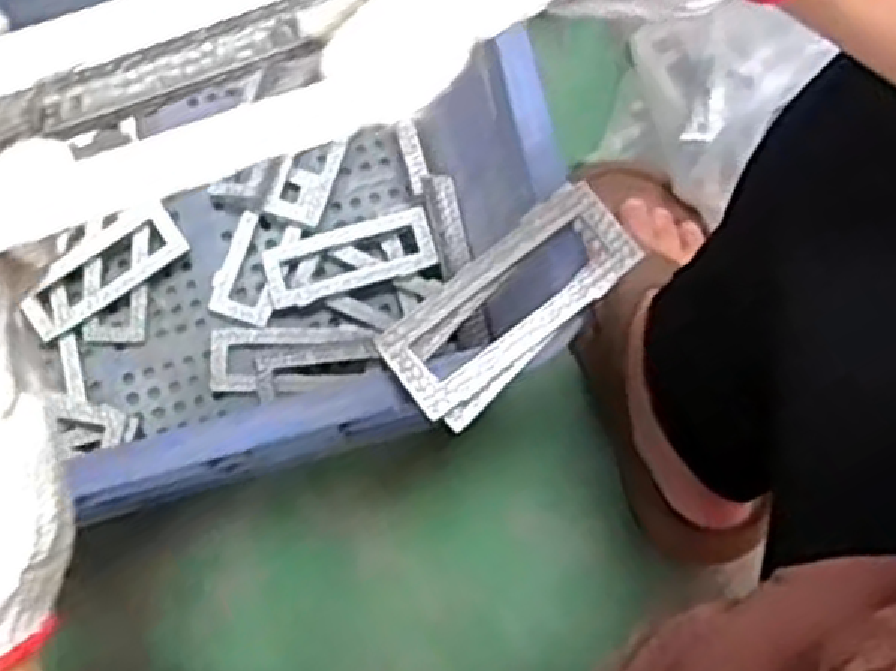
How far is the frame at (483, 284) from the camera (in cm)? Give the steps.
Opposite edges: (407, 394), (618, 222)
True span ≈ 11.3 cm
Span in pixels = √((618 - 407)² + (394 - 222)²) = 272 px
Focal length ≈ 1120 px
Depth = focal length × true span / span in pixels = 1120 × 11.3 / 272 = 46.5 cm
